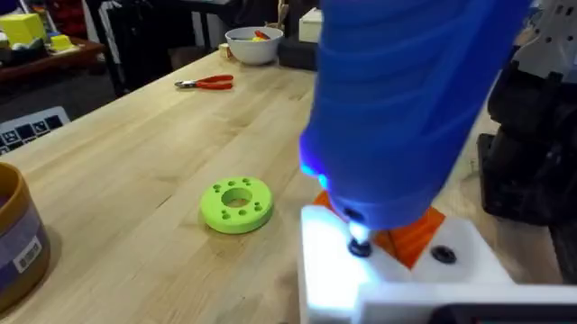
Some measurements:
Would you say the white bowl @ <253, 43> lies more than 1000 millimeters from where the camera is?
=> No.
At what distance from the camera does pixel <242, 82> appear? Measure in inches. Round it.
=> 31 inches.
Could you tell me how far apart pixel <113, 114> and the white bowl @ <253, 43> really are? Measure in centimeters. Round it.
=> 37 centimeters.
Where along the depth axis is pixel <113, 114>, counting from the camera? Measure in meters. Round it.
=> 0.65 meters.
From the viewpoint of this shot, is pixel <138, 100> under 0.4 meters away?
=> No.
